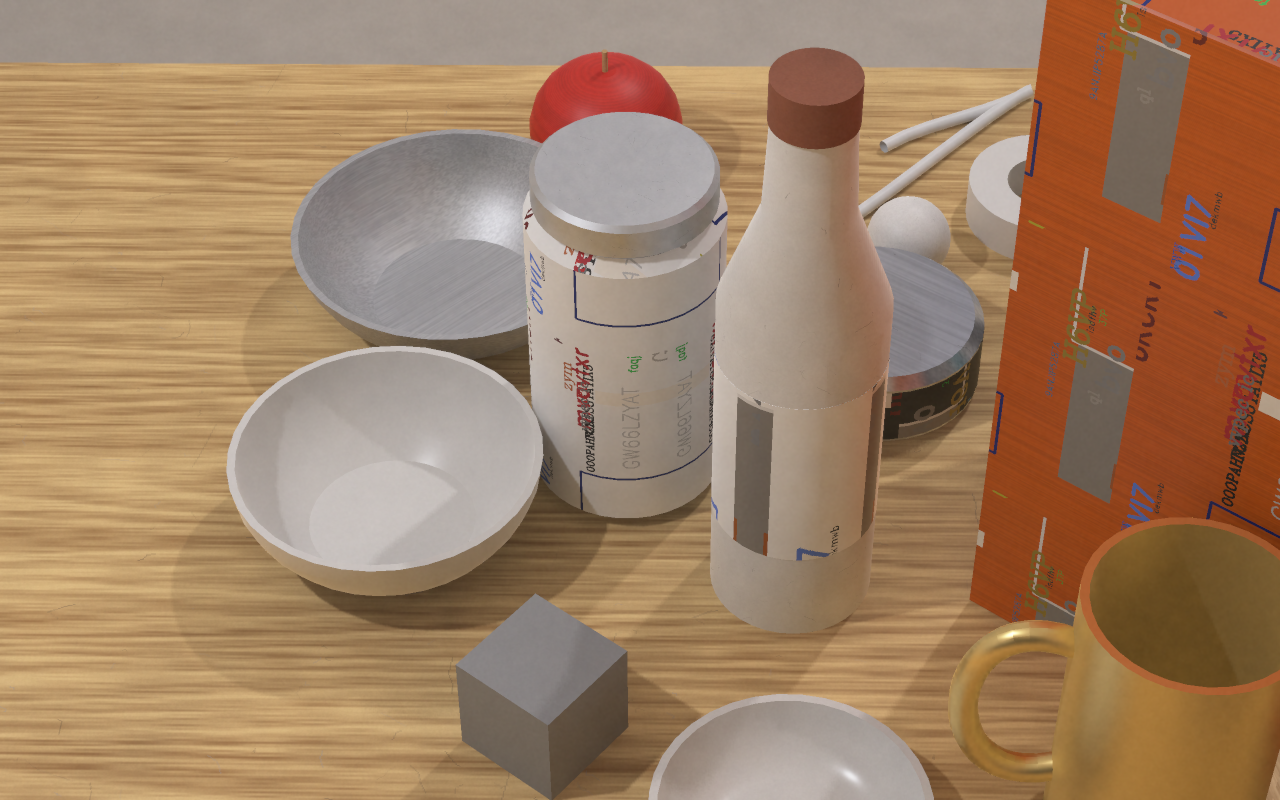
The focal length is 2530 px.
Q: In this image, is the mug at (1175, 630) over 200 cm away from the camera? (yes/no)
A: No
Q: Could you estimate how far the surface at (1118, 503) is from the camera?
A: Approx. 85.5 cm
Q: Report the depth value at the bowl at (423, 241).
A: Approx. 107.9 cm
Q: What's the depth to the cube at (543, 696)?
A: Approx. 85.4 cm
